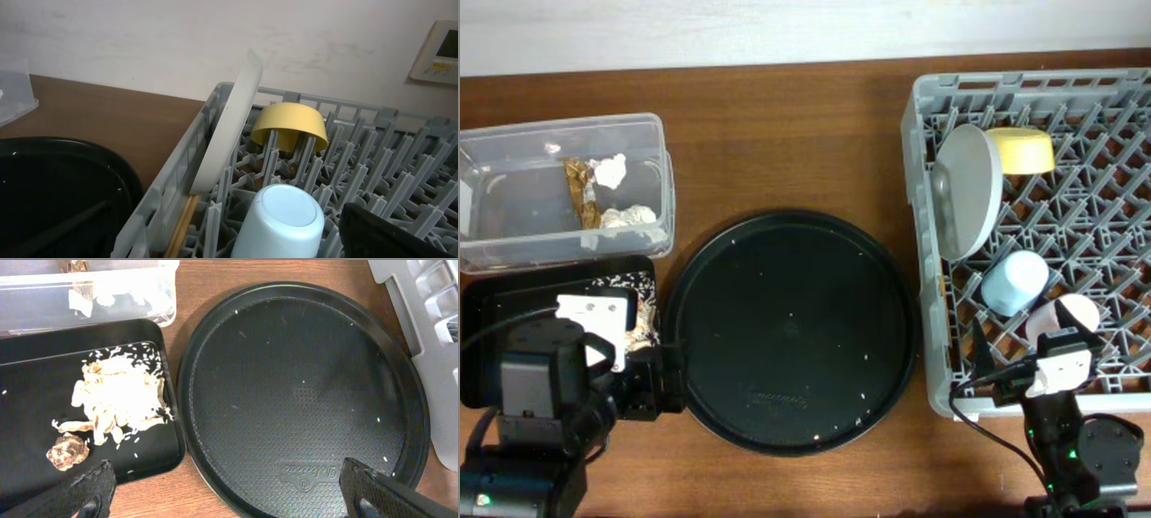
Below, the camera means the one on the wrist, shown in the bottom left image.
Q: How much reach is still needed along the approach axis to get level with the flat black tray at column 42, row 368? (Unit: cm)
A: 20.1 cm
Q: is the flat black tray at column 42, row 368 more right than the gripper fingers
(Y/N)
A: N
